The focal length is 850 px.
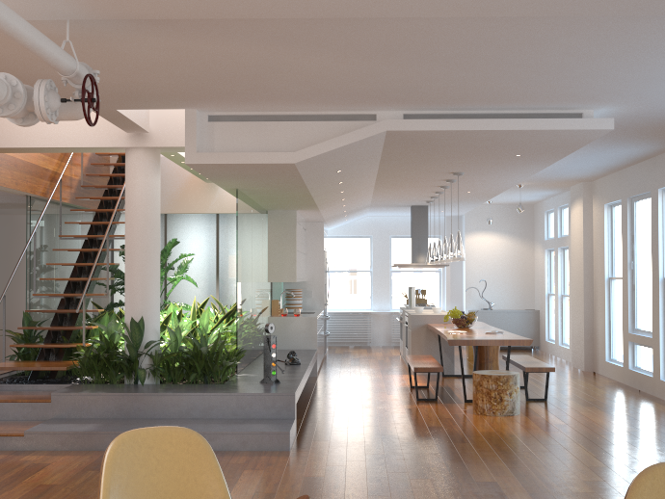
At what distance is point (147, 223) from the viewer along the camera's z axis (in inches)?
315

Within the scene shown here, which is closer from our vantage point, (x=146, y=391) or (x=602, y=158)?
(x=146, y=391)

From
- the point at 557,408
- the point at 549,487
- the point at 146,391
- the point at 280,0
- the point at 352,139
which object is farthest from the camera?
the point at 557,408

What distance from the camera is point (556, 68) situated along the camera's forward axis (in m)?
5.54

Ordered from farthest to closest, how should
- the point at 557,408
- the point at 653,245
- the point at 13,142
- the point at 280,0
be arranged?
the point at 653,245 > the point at 557,408 > the point at 13,142 > the point at 280,0

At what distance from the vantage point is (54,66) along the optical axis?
4112 mm

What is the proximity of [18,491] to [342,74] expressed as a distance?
3.41 metres

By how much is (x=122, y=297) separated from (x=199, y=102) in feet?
20.9

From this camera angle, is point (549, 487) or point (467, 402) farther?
point (467, 402)

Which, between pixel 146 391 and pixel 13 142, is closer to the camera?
pixel 146 391

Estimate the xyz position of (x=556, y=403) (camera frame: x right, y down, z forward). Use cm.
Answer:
(240, 165, 913)

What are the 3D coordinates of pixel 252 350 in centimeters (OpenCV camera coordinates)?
(-93, 117, 993)

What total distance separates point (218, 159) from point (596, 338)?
7.19m

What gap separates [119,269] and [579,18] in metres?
8.08

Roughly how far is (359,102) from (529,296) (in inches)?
405

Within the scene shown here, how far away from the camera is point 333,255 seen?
16.9m

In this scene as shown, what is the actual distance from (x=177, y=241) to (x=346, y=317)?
19.5ft

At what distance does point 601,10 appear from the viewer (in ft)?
13.3

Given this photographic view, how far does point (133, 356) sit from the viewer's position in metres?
7.82

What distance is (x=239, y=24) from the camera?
4.56 metres

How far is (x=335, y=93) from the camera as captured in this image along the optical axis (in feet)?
20.6

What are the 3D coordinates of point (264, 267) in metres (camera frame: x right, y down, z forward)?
(-0.90, 0.24, 11.34)

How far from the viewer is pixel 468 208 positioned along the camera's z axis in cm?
1472
